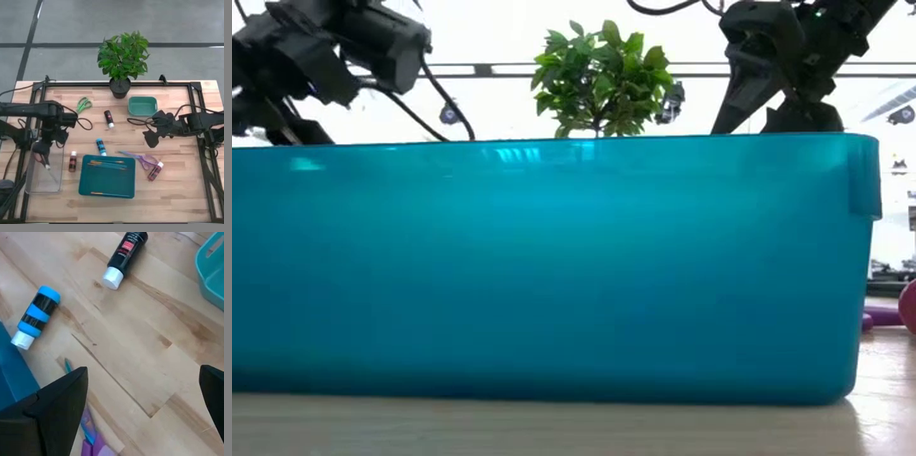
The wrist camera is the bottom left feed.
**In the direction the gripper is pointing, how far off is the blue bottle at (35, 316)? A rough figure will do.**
20 cm

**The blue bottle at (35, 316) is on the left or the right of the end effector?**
left

